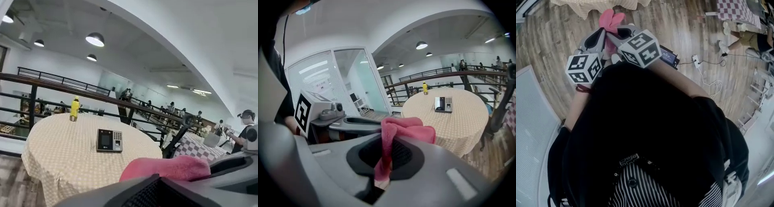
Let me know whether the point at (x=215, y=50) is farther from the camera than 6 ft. yes
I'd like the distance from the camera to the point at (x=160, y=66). roughly 21.2 ft
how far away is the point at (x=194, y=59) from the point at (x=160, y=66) roughly 15.7 ft
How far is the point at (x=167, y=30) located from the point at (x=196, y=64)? roughly 3.3 ft
